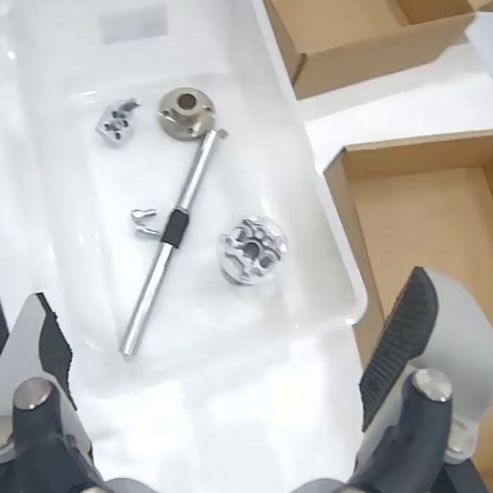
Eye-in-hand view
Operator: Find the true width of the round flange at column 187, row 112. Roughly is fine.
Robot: Roughly 6 centimeters.
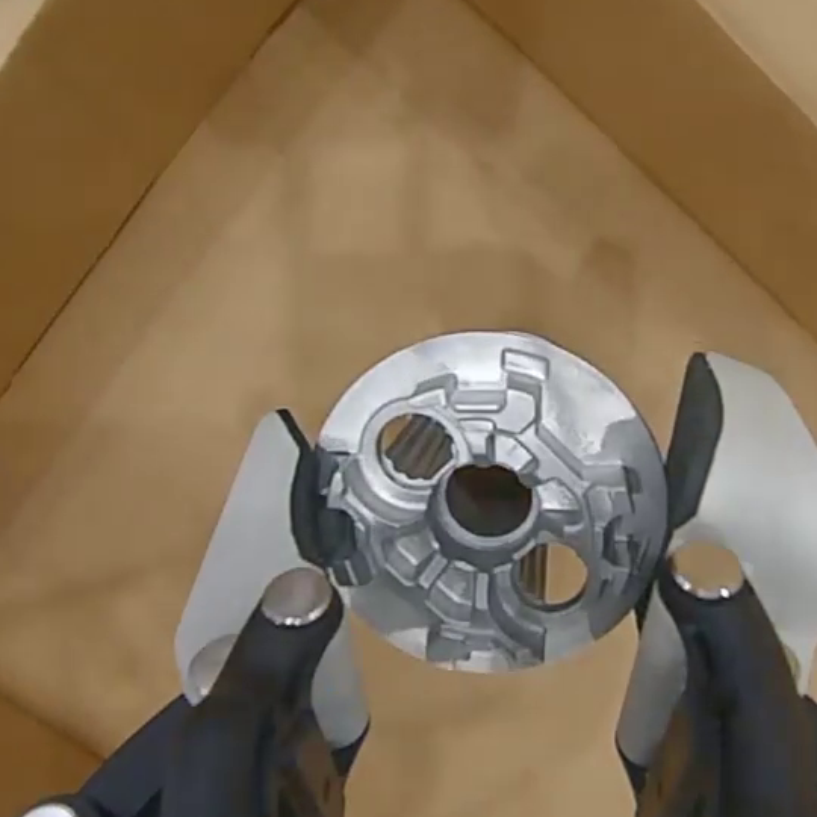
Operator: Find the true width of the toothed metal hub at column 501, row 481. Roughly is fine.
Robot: Roughly 5 centimeters.
